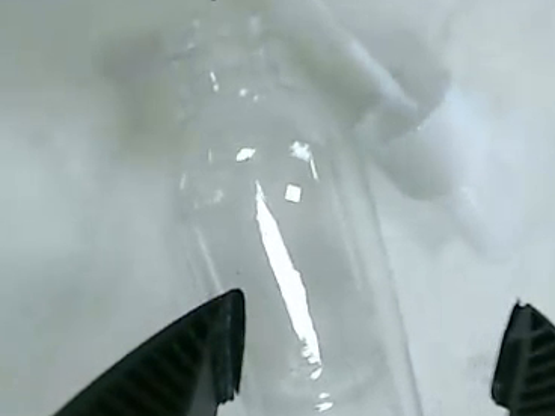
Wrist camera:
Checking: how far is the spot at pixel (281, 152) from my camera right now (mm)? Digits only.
155
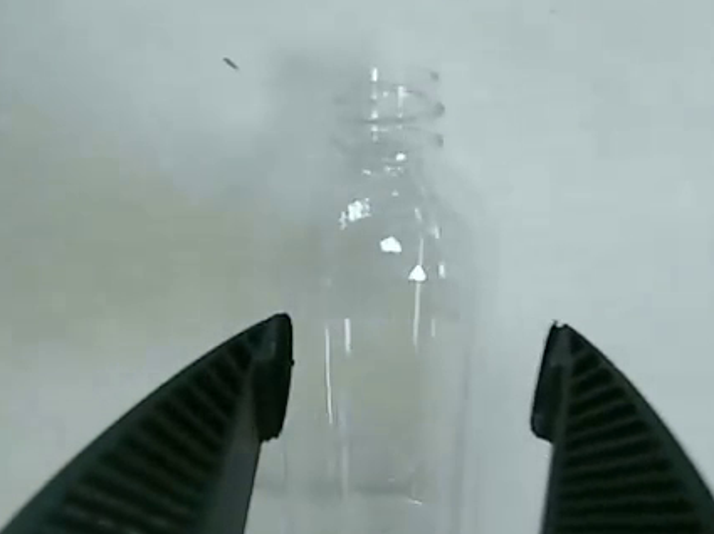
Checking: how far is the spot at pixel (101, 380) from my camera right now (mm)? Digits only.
178
